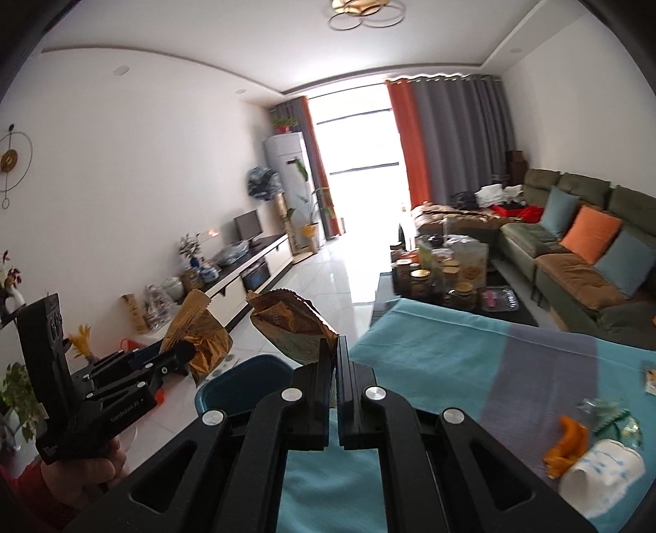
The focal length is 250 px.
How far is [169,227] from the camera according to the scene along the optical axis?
5.715ft

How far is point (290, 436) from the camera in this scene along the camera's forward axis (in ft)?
0.211

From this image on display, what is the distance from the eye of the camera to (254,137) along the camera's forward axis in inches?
115.11

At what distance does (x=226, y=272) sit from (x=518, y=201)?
3.081 m

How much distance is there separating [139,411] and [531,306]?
76.08 inches

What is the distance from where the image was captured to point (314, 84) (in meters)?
2.657

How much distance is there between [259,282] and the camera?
7.788 feet

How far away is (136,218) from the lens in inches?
56.09

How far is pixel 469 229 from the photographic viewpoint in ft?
6.467

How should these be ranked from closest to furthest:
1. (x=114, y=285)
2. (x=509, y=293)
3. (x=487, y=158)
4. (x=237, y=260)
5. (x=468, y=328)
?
1. (x=468, y=328)
2. (x=509, y=293)
3. (x=114, y=285)
4. (x=237, y=260)
5. (x=487, y=158)

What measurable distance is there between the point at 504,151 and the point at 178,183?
4064 millimetres

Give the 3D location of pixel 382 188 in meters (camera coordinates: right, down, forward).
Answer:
(0.812, -1.485, 3.654)

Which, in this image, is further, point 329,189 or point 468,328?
point 329,189

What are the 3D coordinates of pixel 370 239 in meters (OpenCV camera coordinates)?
(0.567, -0.636, 3.501)

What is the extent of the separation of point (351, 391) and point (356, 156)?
3.997 m

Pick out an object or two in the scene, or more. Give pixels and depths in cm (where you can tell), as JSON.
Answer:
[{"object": "green sofa", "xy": [581, 254]}, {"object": "teal bin", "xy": [242, 379], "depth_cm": 48.6}, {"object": "orange scrap", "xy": [568, 445]}, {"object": "crumpled gold-brown wrapper", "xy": [289, 323], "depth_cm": 13.1}, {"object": "crushed white paper cup", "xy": [602, 471]}, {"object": "cluttered coffee table", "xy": [442, 274], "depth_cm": 97.2}]

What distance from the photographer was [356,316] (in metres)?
1.863

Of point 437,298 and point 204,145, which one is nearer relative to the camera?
point 437,298
